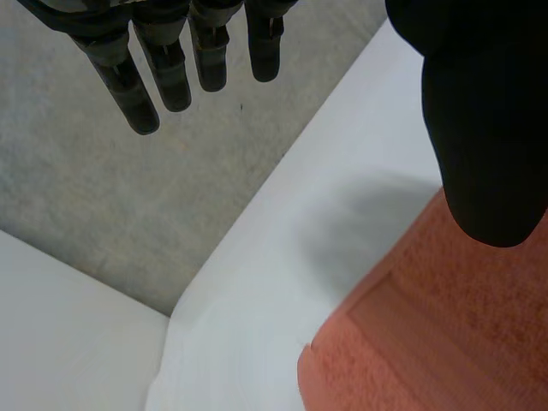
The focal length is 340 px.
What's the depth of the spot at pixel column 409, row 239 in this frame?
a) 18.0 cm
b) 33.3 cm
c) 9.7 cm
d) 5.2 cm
a
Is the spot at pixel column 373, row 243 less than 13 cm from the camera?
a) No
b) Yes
a
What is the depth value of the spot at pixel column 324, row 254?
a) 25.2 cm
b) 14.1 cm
a
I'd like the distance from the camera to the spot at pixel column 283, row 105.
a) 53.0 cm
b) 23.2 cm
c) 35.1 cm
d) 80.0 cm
a
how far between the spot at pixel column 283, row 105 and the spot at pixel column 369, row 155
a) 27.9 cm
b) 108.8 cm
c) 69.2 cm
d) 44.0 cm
a
